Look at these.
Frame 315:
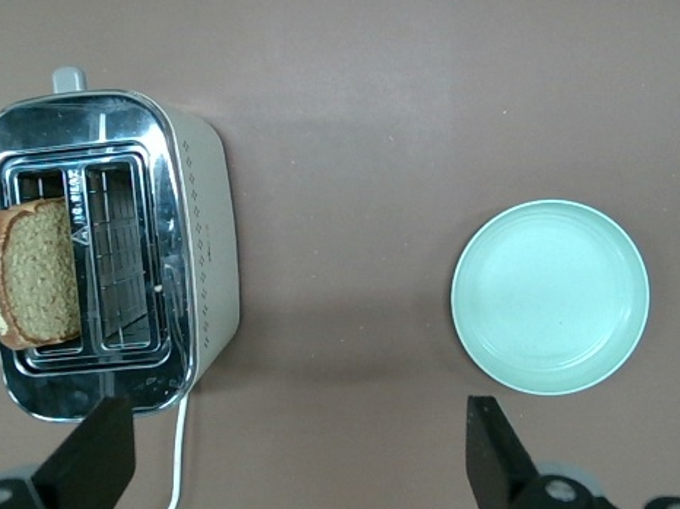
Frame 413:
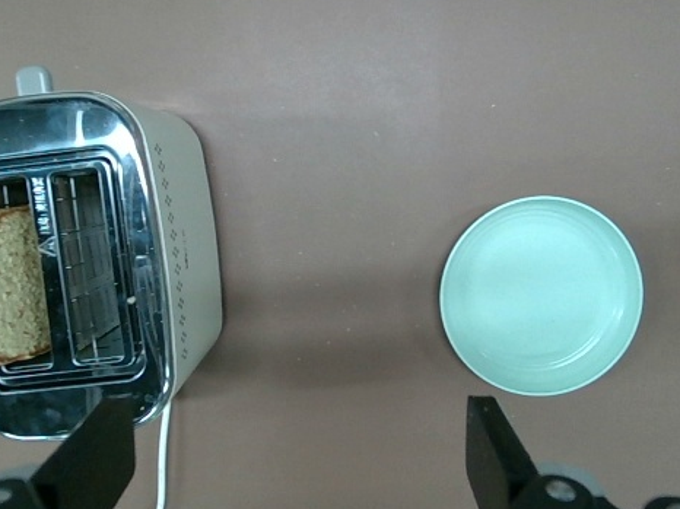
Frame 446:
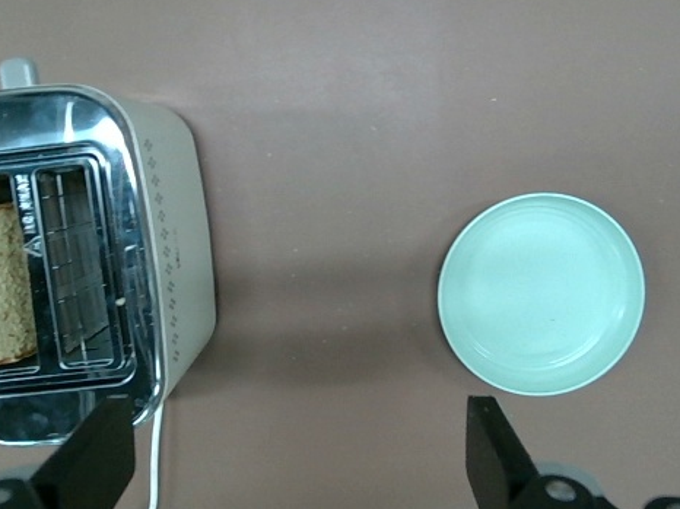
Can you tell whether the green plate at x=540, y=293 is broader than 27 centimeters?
no

